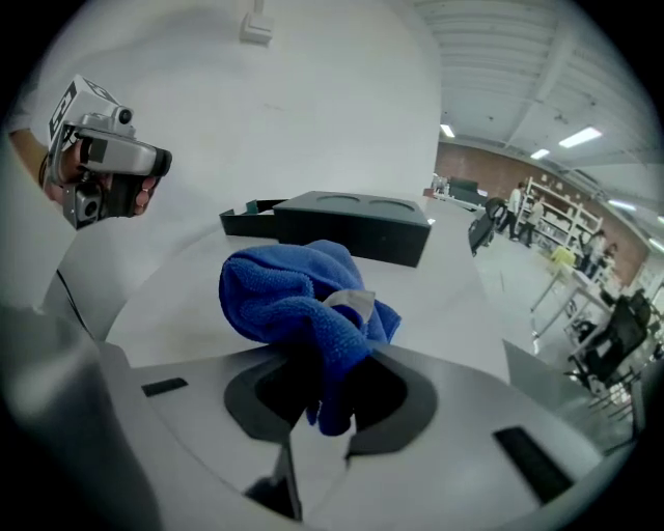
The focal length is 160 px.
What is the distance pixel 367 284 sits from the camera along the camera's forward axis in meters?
0.194

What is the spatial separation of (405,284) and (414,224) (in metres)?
0.080

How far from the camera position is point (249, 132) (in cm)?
32.8

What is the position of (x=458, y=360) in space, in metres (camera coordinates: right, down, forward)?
(0.113, 0.089, 0.107)

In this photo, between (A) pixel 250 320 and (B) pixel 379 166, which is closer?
(A) pixel 250 320

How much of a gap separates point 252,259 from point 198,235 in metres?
0.423

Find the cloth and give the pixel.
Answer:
(296, 297)

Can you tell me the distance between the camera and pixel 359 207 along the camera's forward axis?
233 mm

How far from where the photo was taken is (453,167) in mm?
3635

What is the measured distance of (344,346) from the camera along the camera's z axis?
0.076m

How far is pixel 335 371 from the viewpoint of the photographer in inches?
2.97

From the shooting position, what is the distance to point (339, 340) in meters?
0.077

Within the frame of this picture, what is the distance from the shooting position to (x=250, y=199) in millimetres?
424

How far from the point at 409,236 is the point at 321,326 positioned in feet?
0.580

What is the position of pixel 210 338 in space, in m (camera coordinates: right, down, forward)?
(-0.124, 0.076, 0.124)

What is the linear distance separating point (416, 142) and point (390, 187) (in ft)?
1.745

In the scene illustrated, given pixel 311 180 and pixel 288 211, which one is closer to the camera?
pixel 288 211

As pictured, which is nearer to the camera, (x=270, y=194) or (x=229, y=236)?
(x=229, y=236)
